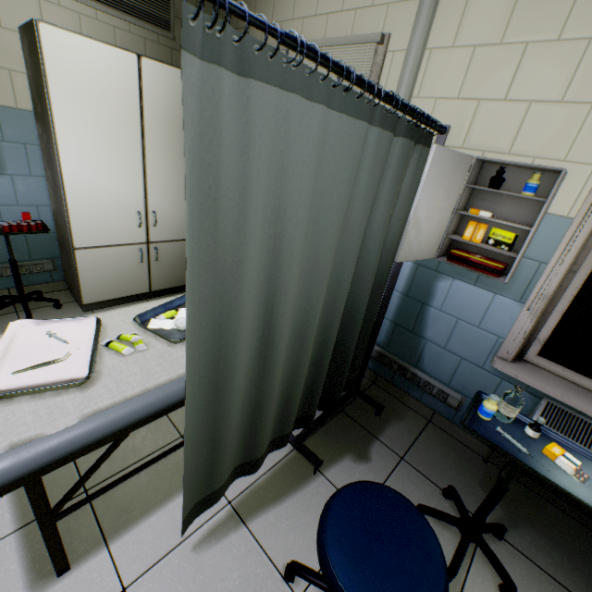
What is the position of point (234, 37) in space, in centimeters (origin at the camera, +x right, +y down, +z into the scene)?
(-13, -53, 60)

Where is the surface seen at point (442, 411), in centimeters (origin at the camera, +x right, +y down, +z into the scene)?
(109, 86, 221)

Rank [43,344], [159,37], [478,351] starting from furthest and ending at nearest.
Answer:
[159,37], [478,351], [43,344]

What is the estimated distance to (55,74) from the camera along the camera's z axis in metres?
1.98

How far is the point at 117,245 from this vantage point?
270 centimetres

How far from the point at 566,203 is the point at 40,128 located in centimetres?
361

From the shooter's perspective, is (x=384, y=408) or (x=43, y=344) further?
(x=384, y=408)

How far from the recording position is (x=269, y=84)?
0.69m

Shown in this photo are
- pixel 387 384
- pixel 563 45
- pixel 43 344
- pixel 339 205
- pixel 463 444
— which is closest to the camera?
pixel 339 205

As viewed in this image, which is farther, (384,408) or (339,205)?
(384,408)

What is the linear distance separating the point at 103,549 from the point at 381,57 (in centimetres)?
310

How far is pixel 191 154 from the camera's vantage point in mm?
630

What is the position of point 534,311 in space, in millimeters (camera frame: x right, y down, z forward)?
(1358, 87, 1688)

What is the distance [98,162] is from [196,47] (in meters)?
2.33

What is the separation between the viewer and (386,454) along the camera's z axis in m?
1.95

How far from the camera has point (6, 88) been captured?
7.34 feet

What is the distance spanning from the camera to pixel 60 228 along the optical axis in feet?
8.57

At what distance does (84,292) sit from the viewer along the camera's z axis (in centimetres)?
266

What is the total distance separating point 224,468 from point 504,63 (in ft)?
8.02

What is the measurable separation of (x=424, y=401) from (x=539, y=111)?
1.95m

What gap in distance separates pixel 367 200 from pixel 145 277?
255 cm

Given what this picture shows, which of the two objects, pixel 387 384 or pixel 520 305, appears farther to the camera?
pixel 387 384

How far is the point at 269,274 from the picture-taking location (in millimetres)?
1000
